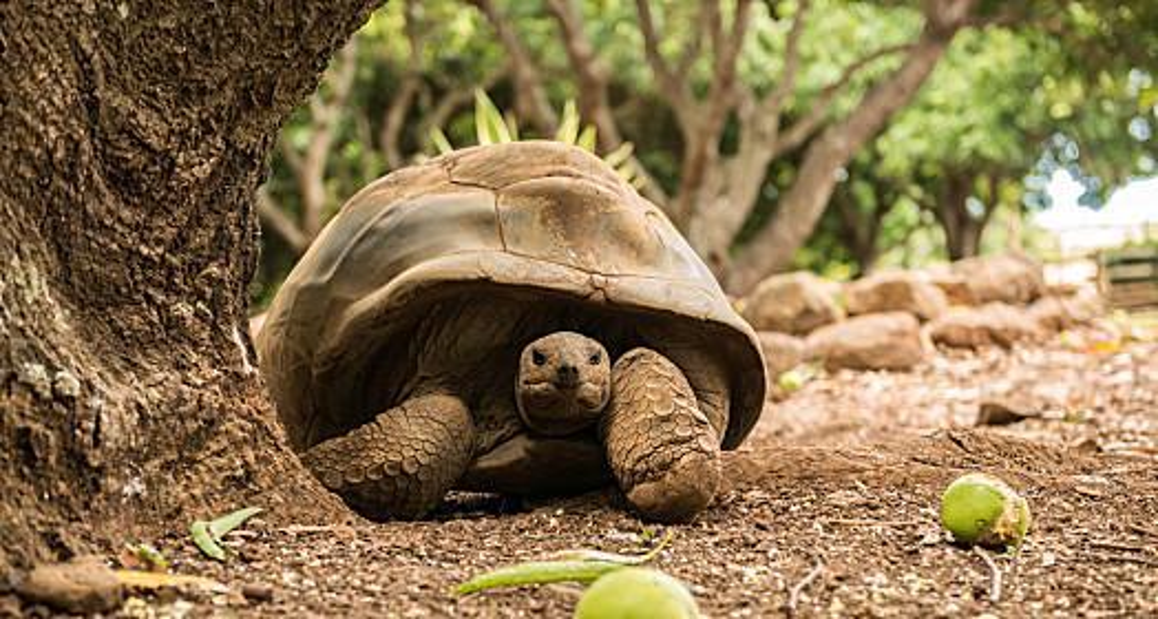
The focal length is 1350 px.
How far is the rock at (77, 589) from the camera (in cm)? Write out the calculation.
Edges: (16, 585), (124, 591)
Real size ≈ 13.2 cm
Size in pixels = √((124 − 16)² + (591 − 585)²) = 108 px
Depth = focal length × real size / size in pixels = 1350 × 13.2 / 108 = 165.0 cm
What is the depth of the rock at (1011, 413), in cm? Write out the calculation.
Edges: (976, 412), (1039, 416)
Real size ≈ 25.7 cm
Size in pixels = √((1039 − 976)² + (416 − 412)²) = 63 px
Depth = focal length × real size / size in pixels = 1350 × 25.7 / 63 = 550.7 cm
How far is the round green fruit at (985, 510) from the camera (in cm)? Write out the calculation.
Edges: (939, 511), (1030, 511)
Real size ≈ 15.7 cm
Size in pixels = 1030 − 939 = 91 px
Depth = focal length × real size / size in pixels = 1350 × 15.7 / 91 = 232.9 cm
